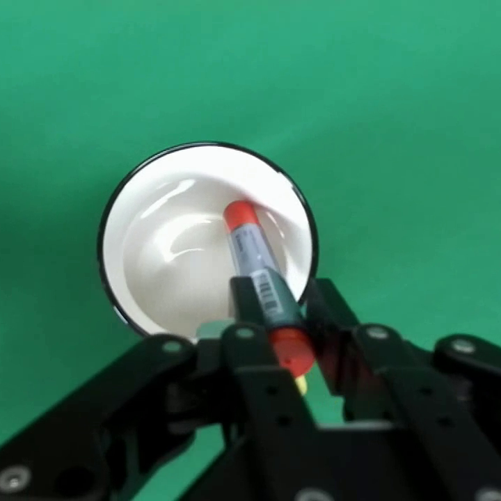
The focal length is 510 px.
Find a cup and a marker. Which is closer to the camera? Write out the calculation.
Cup: at (133, 230), depth ≈ 23.7 cm
Marker: at (252, 246), depth ≈ 19.9 cm
Comparison: 19.9 < 23.7
Closer: marker
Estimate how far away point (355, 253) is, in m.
0.308
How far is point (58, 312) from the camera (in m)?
0.298
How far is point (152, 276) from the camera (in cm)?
24.8
